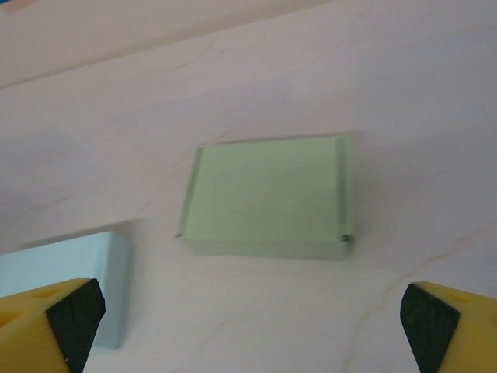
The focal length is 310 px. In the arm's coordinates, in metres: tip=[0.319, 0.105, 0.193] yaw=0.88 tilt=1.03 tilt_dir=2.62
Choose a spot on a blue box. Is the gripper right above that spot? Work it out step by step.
Blue box: pixel (64, 258)
Spot straight below the gripper: (310, 340)
Error right in the picture ≈ -0.229 m
Error up in the picture ≈ 0.071 m
Picture right, in the arm's axes = (cos(yaw), sin(yaw)) = (cos(0.88), sin(0.88)) = (0.637, 0.771)
Picture up, in the arm's axes = (-sin(yaw), cos(yaw)) = (-0.771, 0.637)
Move = error right × picture right + error up × picture up = -0.229 × (0.637, 0.771) + 0.071 × (-0.771, 0.637) = (-0.201, -0.131) m
Target = tip + move = (0.319, 0.105) + (-0.201, -0.131) = (0.118, -0.026) m
Distance to move = √((-0.201)² + (-0.131)²) = 0.240 m
Lined up (within 0.02 m)? 0.240 ≥ 0.02, so no
